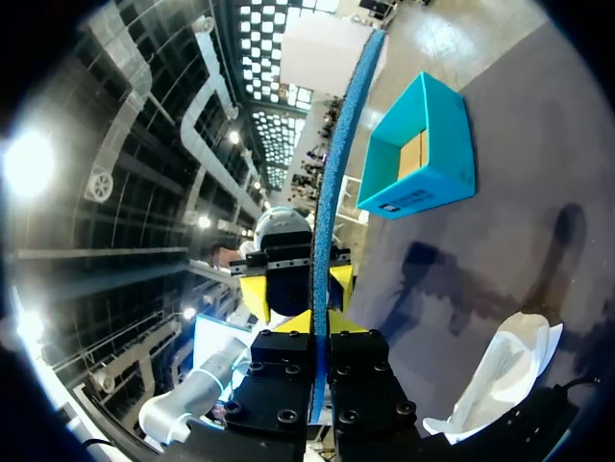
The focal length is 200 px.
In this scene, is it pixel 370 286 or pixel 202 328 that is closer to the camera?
pixel 370 286

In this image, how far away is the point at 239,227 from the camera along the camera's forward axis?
26.070ft

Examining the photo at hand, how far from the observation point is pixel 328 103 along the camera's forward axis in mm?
6136

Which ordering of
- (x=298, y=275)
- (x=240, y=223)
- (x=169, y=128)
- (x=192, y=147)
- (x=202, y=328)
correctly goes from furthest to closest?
(x=240, y=223) > (x=192, y=147) > (x=169, y=128) > (x=202, y=328) > (x=298, y=275)

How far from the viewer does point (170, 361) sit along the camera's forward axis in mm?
4476

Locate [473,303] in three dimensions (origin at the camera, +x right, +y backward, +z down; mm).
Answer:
(267, -268, 118)

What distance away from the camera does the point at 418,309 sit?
417 millimetres

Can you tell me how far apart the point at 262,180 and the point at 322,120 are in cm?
355.2

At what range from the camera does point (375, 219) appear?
81.6cm

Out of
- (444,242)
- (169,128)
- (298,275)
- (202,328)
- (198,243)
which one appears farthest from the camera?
(198,243)

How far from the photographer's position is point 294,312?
24.8cm

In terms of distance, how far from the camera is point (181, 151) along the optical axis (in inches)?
171.12

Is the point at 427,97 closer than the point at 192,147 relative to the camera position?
Yes

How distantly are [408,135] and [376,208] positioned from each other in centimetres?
29.9

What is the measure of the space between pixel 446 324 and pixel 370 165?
554mm

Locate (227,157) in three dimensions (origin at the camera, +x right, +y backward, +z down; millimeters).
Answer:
(-3537, -6629, -2983)

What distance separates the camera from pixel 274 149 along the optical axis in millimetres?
7732

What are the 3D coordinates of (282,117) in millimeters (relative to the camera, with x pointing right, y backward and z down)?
(-1492, -6839, -4628)

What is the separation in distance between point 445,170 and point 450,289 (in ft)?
0.752

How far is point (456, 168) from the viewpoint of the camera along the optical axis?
30.6 centimetres

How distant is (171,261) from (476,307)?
688.7 cm

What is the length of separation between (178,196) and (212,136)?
2.369 m

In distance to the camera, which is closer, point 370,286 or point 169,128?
point 370,286
